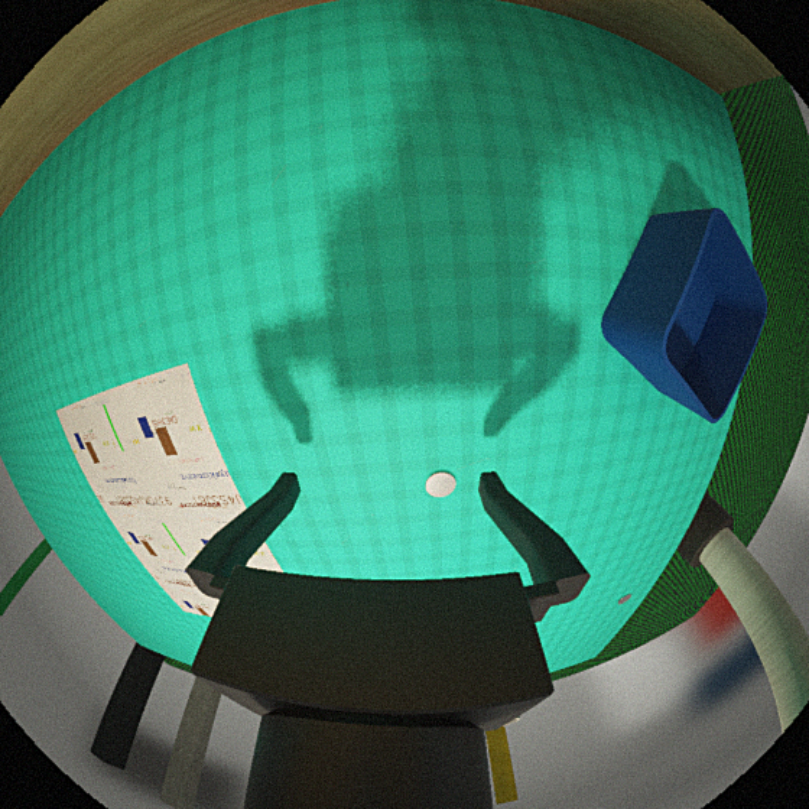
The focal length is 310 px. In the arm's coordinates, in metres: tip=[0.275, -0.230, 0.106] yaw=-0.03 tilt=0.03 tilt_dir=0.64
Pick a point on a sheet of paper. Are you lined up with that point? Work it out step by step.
Sheet of paper: pixel (158, 476)
Spot straight below the gripper: (388, 456)
Error right in the picture ~ -0.189 m
Error up in the picture ~ -0.024 m
Picture right, in the arm's axes = (cos(yaw), sin(yaw)) = (cos(-0.03), sin(-0.03)) = (1.000, -0.030)
Picture up, in the arm's axes = (-sin(yaw), cos(yaw)) = (0.030, 1.000)
Move = error right * picture right + error up * picture up = -0.189 * (1.000, -0.030) + (-0.024) * (0.030, 1.000) = (-0.190, -0.018) m
New position = tip + move = (0.275, -0.230) + (-0.190, -0.018) = (0.085, -0.248) m
Length of the move = sqrt((-0.190)**2 + (-0.018)**2) = 0.191 m
Lined up (within 0.02 m)? 0.191 >= 0.02, so no
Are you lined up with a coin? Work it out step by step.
Coin: pixel (439, 484)
Spot straight below the gripper: (388, 456)
Error right in the picture ~ 0.032 m
Error up in the picture ~ -0.021 m
Picture right, in the arm's axes = (cos(yaw), sin(yaw)) = (cos(-0.03), sin(-0.03)) = (1.000, -0.030)
Picture up, in the arm's axes = (-sin(yaw), cos(yaw)) = (0.030, 1.000)
Move = error right * picture right + error up * picture up = 0.032 * (1.000, -0.030) + (-0.021) * (0.030, 1.000) = (0.031, -0.022) m
New position = tip + move = (0.275, -0.230) + (0.031, -0.022) = (0.306, -0.252) m
Length of the move = sqrt(0.031**2 + (-0.022)**2) = 0.038 m
Lined up (within 0.02 m)? 0.038 >= 0.02, so no
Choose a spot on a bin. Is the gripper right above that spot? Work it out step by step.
Bin: pixel (704, 317)
Spot straight below the gripper: (388, 456)
Error right in the picture ~ 0.233 m
Error up in the picture ~ 0.100 m
Picture right, in the arm's axes = (cos(yaw), sin(yaw)) = (cos(-0.03), sin(-0.03)) = (1.000, -0.030)
Picture up, in the arm's axes = (-sin(yaw), cos(yaw)) = (0.030, 1.000)
Move = error right * picture right + error up * picture up = 0.233 * (1.000, -0.030) + 0.100 * (0.030, 1.000) = (0.236, 0.093) m
New position = tip + move = (0.275, -0.230) + (0.236, 0.093) = (0.511, -0.137) m
Length of the move = sqrt(0.236**2 + 0.093**2) = 0.254 m
Lined up (within 0.02 m)? 0.254 >= 0.02, so no
